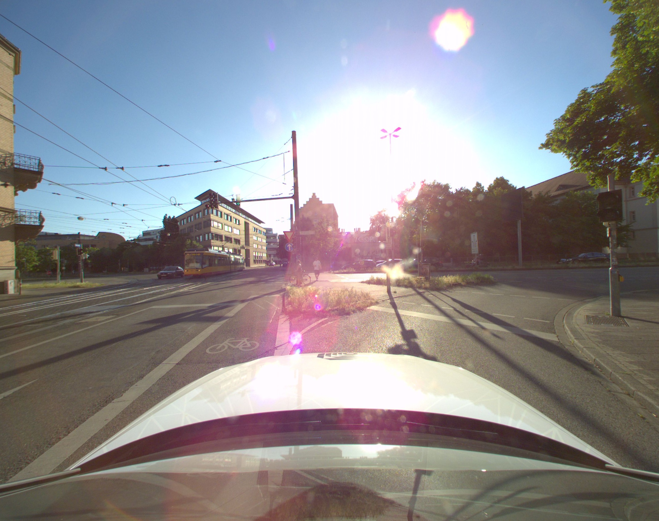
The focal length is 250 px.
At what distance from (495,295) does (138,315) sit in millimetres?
12495

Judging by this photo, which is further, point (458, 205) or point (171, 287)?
point (458, 205)

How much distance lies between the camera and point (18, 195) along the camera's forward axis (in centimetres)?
1692

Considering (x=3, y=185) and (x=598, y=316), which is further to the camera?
(x=3, y=185)

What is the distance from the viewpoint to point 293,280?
19768mm

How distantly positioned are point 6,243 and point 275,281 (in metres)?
16.1

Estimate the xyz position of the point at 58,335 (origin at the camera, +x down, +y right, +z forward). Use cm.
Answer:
(166, -606, 542)

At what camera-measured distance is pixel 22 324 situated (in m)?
6.82

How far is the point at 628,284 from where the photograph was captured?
39.9 feet

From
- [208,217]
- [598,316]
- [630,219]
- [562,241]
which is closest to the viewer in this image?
[598,316]

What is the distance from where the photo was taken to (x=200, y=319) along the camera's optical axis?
6.80m

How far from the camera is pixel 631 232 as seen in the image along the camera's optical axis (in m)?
40.6

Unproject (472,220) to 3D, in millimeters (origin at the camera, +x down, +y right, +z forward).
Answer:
(-5849, 21496, 38342)

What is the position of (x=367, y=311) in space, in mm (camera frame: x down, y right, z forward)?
(1504, 971, 7215)

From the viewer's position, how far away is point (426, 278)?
13598mm

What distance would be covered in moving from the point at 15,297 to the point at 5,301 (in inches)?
78.8

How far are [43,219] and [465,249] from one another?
45.7 metres

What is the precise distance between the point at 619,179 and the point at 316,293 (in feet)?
37.3

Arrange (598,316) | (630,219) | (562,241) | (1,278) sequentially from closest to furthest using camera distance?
(598,316) < (1,278) < (562,241) < (630,219)

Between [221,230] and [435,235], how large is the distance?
2337 inches

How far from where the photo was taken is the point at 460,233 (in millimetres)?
39557

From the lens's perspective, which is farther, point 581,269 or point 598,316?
point 581,269

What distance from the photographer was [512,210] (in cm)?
2334
